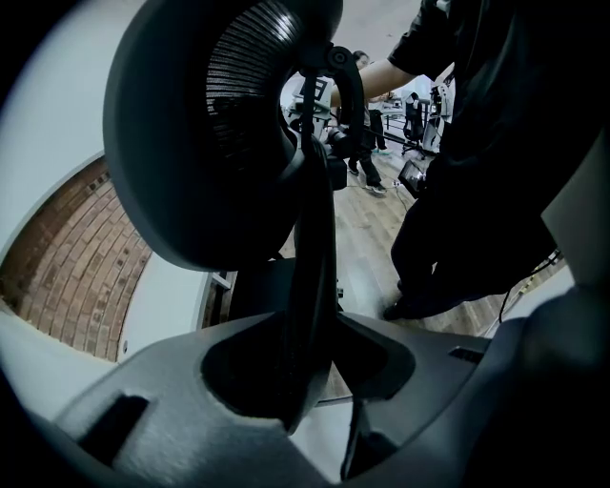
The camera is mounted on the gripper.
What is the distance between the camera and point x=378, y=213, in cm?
141.6 centimeters
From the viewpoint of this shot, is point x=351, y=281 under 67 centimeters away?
no
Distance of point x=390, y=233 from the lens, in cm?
123.6 centimeters
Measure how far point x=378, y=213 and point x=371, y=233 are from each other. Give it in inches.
11.8 inches
